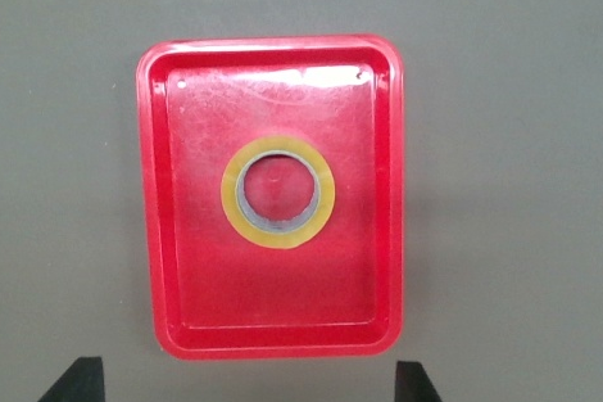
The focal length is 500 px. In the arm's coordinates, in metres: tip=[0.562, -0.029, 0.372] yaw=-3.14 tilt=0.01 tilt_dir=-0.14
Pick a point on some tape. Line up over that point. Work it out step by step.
Tape: at (271, 234)
Going straight down, the gripper lands at: (278, 208)
Offset right in the picture ≈ -0.006 m
Offset up in the picture ≈ -0.020 m
Picture right, in the arm's axes = (cos(yaw), sin(yaw)) = (cos(-3.14), sin(-3.14)) = (-1.000, -0.002)
Picture up, in the arm's axes = (-sin(yaw), cos(yaw)) = (0.002, -1.000)
Move = offset right × picture right + offset up × picture up = -0.006 × (-1.000, -0.002) + (-0.020) × (0.002, -1.000) = (0.006, 0.020) m
Goal = tip + move = (0.562, -0.029) + (0.006, 0.020) = (0.568, -0.009) m
Distance to move = √(0.006² + 0.020²) = 0.021 m
Lined up before the move (within 0.02 m)? 0.021 ≥ 0.02, so no
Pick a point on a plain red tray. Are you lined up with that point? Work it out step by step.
Plain red tray: at (236, 298)
Going straight down, the gripper lands at: (278, 208)
Offset right in the picture ≈ -0.047 m
Offset up in the picture ≈ -0.102 m
Picture right, in the arm's axes = (cos(yaw), sin(yaw)) = (cos(-3.14), sin(-3.14)) = (-1.000, -0.002)
Picture up, in the arm's axes = (-sin(yaw), cos(yaw)) = (0.002, -1.000)
Move = offset right × picture right + offset up × picture up = -0.047 × (-1.000, -0.002) + (-0.102) × (0.002, -1.000) = (0.047, 0.102) m
Goal = tip + move = (0.562, -0.029) + (0.047, 0.102) = (0.609, 0.073) m
Distance to move = √(0.047² + 0.102²) = 0.112 m
Lined up (within 0.02 m)? 0.112 ≥ 0.02, so no
